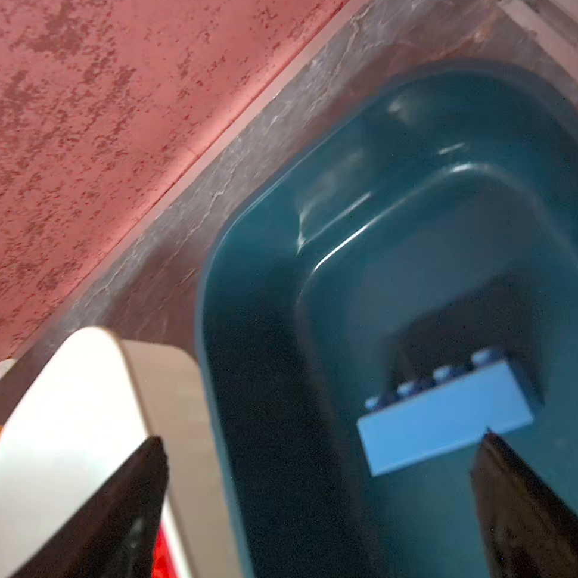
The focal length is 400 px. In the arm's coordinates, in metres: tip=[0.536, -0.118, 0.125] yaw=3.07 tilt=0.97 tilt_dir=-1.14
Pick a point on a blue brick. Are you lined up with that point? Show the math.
Blue brick: pixel (446, 418)
Going straight down, the gripper lands at: (419, 433)
Gap right in the picture ≈ 0.011 m
Gap up in the picture ≈ 0.005 m
Picture right, in the arm's axes = (cos(yaw), sin(yaw)) = (cos(3.07), sin(3.07)) = (-0.997, 0.072)
Picture up, in the arm's axes = (-sin(yaw), cos(yaw)) = (-0.072, -0.997)
Move = gap right × picture right + gap up × picture up = 0.011 × (-0.997, 0.072) + 0.005 × (-0.072, -0.997) = (-0.011, -0.004) m
New position = tip + move = (0.536, -0.118) + (-0.011, -0.004) = (0.525, -0.122) m
Distance to move = √((-0.011)² + (-0.004)²) = 0.012 m
Lined up (within 0.02 m)? 0.012 < 0.02, so yes
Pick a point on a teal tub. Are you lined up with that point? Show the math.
Teal tub: pixel (257, 320)
Going straight down, the gripper lands at: (419, 433)
Gap right in the picture ≈ -0.079 m
Gap up in the picture ≈ 0.045 m
Picture right, in the arm's axes = (cos(yaw), sin(yaw)) = (cos(3.07), sin(3.07)) = (-0.997, 0.072)
Picture up, in the arm's axes = (-sin(yaw), cos(yaw)) = (-0.072, -0.997)
Move = gap right × picture right + gap up × picture up = -0.079 × (-0.997, 0.072) + 0.045 × (-0.072, -0.997) = (0.076, -0.051) m
New position = tip + move = (0.536, -0.118) + (0.076, -0.051) = (0.612, -0.169) m
Distance to move = √(0.076² + (-0.051)²) = 0.092 m
Lined up (within 0.02 m)? 0.092 ≥ 0.02, so no
